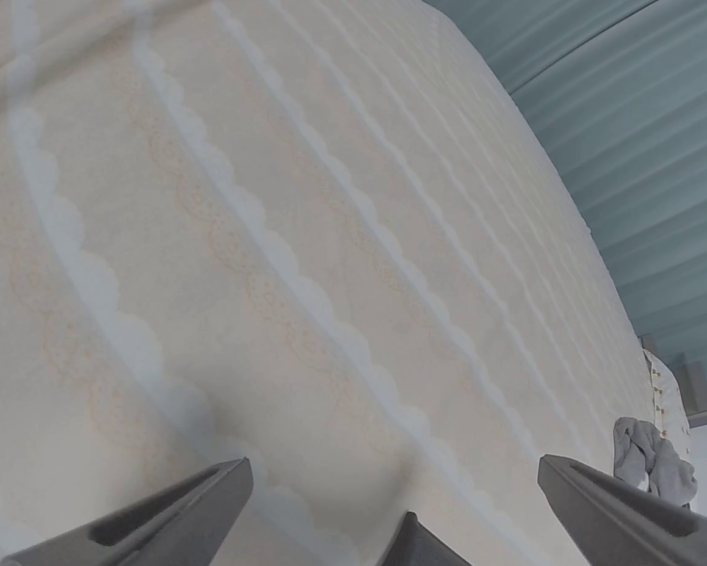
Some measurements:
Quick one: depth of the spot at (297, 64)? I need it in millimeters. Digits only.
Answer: 227
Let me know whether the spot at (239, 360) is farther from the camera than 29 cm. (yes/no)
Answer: no
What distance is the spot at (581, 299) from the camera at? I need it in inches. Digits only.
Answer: 18.8
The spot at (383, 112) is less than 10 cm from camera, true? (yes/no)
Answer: no
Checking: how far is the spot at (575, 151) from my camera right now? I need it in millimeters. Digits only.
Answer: 1064
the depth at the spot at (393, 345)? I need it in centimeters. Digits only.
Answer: 17.5
